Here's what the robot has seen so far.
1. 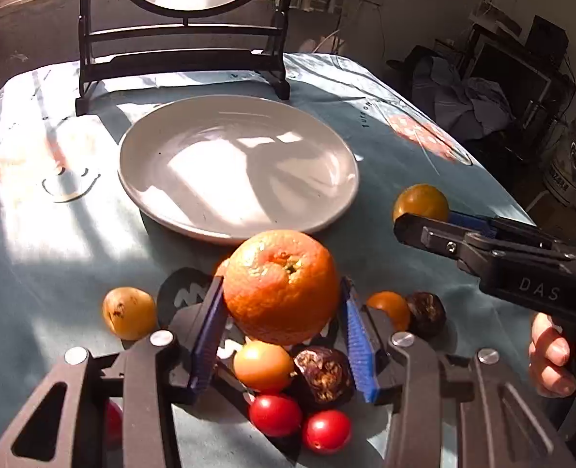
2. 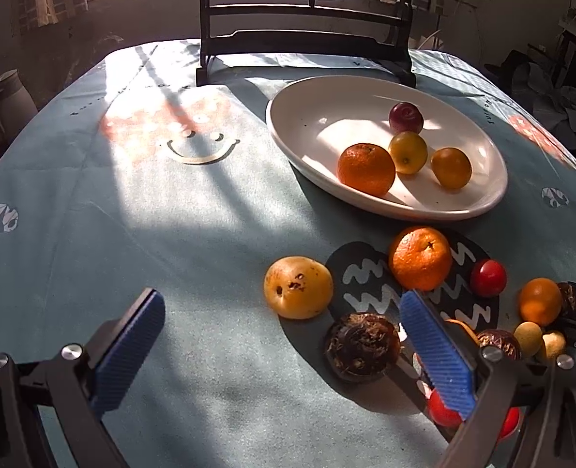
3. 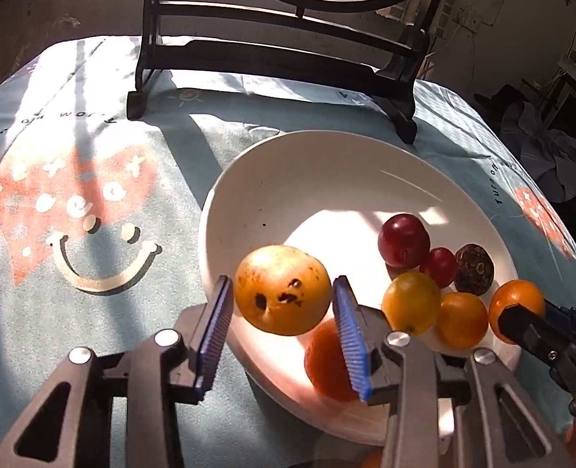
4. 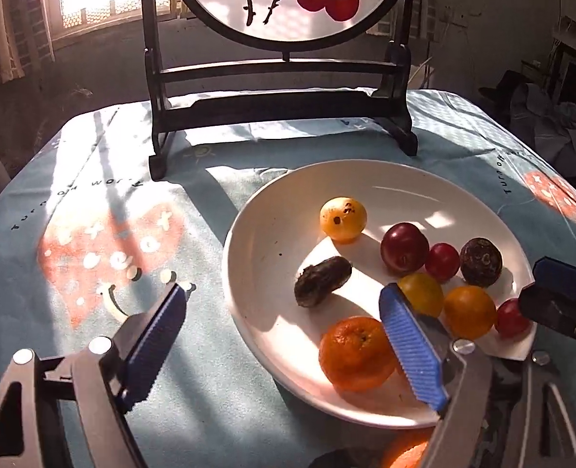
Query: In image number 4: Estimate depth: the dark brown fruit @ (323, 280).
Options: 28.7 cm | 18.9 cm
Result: 18.9 cm
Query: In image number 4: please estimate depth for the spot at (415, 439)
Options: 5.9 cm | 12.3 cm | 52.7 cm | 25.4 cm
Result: 12.3 cm
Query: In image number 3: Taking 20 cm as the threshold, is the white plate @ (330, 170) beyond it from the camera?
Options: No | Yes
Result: Yes
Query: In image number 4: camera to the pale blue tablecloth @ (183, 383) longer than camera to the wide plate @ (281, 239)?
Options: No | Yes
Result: No
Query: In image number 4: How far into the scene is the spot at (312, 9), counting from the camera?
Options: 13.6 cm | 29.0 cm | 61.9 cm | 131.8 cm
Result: 29.0 cm
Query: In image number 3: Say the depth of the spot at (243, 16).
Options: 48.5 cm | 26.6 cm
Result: 26.6 cm
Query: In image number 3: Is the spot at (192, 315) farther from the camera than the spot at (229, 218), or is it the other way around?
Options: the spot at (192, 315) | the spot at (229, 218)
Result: the spot at (229, 218)
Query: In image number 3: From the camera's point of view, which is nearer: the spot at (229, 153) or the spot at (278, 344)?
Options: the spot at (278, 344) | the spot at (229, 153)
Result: the spot at (278, 344)
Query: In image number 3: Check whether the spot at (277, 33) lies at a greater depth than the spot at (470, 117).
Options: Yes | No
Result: Yes
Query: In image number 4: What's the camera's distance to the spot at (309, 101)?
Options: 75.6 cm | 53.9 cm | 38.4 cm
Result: 38.4 cm
